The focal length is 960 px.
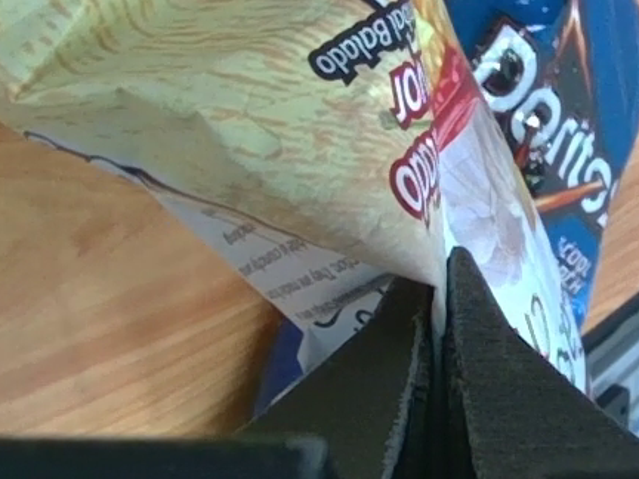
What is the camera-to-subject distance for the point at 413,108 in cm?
11.5

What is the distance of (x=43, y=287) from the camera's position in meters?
0.278

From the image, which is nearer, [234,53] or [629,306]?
[234,53]

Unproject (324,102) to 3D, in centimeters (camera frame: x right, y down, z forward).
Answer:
(0.1, -1.6, 11.0)

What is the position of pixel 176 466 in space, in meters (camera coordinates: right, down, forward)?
(-0.005, 0.008, 0.035)

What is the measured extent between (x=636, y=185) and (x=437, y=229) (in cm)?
47.2

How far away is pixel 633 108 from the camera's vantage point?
0.429m

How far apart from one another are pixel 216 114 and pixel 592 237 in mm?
345

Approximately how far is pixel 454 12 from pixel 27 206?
175mm

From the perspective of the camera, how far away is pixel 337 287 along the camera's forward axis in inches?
4.71

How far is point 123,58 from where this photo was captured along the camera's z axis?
107 mm

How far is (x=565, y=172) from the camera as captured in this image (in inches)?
15.71

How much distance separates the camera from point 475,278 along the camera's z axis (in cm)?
12.6

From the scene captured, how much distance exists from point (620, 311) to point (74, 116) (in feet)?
1.726

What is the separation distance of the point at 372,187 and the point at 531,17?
0.888 feet

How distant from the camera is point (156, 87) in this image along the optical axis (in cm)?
10.6

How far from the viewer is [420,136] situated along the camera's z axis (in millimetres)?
115

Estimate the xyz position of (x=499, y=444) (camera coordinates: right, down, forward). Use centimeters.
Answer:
(1.5, 1.6, 7.8)

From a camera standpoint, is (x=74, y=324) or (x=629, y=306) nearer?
(x=74, y=324)

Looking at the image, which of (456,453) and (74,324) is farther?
(74,324)

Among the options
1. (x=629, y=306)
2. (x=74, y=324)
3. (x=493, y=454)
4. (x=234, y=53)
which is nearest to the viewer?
(x=493, y=454)

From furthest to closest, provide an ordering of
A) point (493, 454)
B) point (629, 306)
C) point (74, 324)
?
point (629, 306) > point (74, 324) > point (493, 454)
